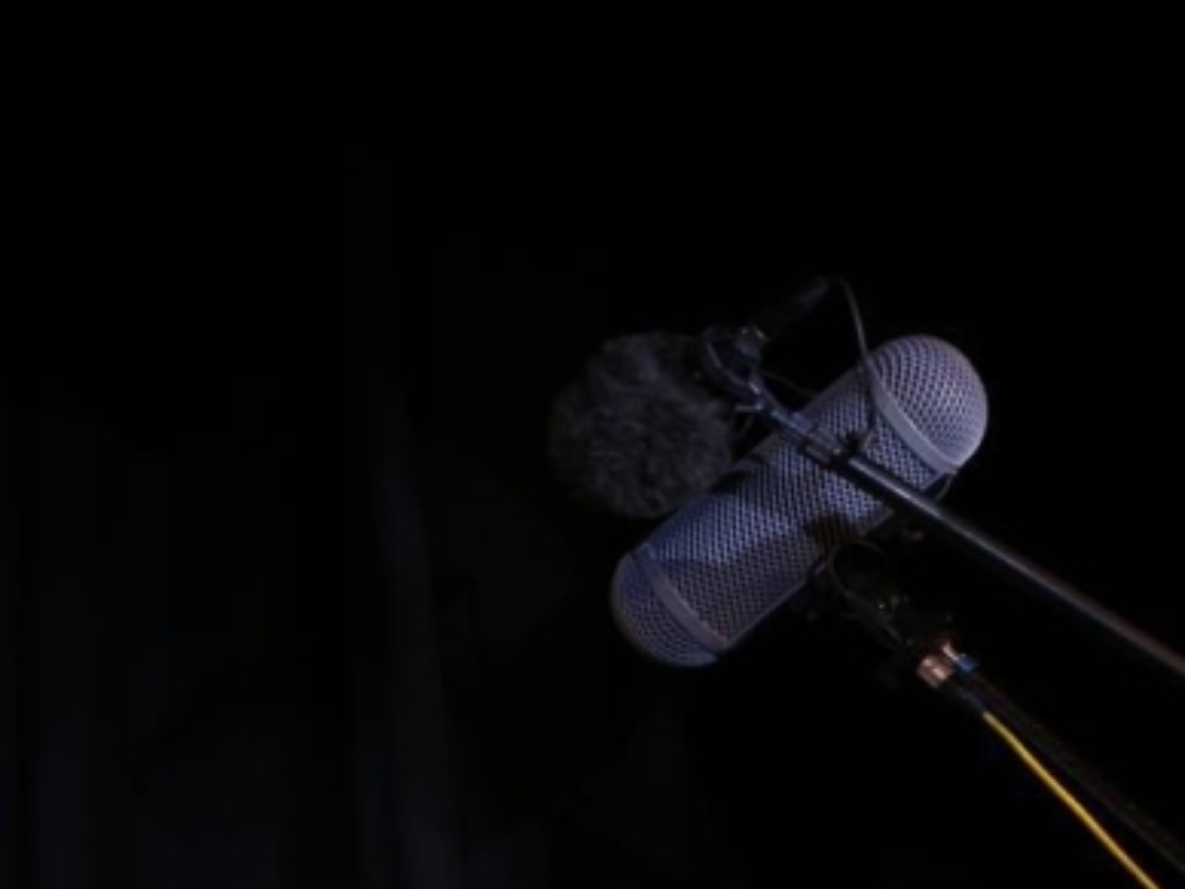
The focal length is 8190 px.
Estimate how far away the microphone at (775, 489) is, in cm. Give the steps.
Opposite edges: (627, 635), (973, 366)
Actual size across the line of sight: about 27.3 cm
Size in the image = sqrt((973 - 627)^2 + (635 - 366)^2) = 438 px
Depth = focal length * actual size / size in the image = 8190 * 27.3 / 438 = 510.5 cm
